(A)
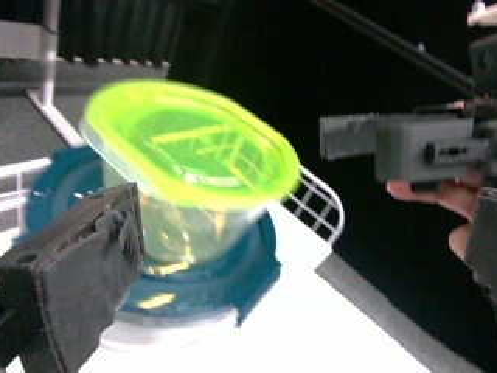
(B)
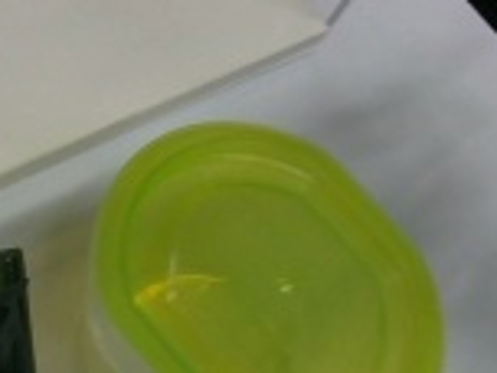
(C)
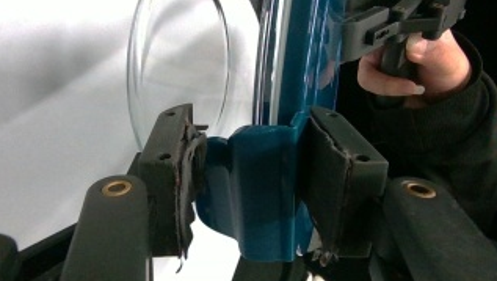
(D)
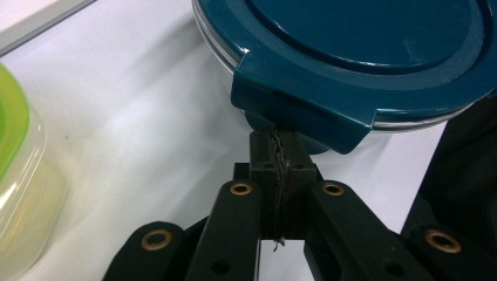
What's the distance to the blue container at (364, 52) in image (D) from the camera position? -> It's about 0.09 metres away.
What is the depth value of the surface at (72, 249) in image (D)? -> Approximately 0.12 metres.
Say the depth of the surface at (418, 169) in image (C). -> 0.39 metres from the camera.
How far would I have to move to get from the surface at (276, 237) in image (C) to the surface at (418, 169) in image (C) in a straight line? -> It's about 0.33 metres.
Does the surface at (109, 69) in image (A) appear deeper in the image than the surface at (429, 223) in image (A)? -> yes
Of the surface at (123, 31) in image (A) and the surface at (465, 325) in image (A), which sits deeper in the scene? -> The surface at (123, 31) in image (A).
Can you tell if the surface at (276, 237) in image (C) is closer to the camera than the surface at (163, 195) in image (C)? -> no
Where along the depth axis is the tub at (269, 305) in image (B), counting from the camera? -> Roughly 0.19 metres from the viewpoint.
